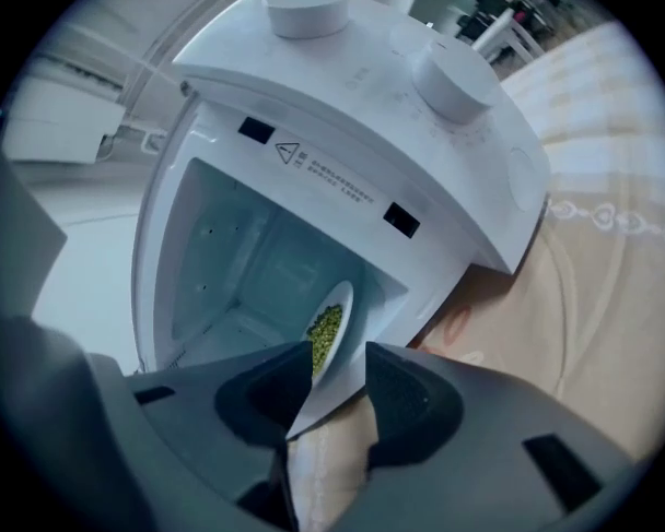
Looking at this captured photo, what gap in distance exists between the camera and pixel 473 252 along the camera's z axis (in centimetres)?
8.8

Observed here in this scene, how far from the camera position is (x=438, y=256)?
0.097 metres

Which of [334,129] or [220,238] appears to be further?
[220,238]

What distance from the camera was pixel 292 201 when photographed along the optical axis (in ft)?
0.290

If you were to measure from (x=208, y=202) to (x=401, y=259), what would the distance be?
7.69 inches

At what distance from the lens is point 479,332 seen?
0.285ft

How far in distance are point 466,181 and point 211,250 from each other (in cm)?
28.1

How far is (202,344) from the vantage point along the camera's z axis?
9.11 inches

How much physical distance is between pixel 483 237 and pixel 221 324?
1.338ft

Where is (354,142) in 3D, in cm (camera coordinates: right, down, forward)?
(1.1, -6.1, 7.0)

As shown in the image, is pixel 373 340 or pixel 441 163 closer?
pixel 441 163

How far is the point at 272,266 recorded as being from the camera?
1.127ft

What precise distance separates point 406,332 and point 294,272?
27.1cm

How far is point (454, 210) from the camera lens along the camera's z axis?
7.2cm

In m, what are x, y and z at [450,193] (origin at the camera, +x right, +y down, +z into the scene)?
(0.054, -0.033, 0.062)

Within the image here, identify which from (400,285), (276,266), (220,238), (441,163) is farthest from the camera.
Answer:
(276,266)

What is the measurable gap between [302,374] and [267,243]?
29.2 cm

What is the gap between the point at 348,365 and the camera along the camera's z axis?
13.2 cm

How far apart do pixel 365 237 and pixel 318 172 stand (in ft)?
0.149

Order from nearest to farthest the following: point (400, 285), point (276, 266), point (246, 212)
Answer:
point (400, 285), point (246, 212), point (276, 266)

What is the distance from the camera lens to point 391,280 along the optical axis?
0.119 metres

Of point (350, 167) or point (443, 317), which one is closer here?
point (350, 167)

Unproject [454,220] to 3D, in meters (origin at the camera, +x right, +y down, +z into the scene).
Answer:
(0.071, -0.027, 0.081)
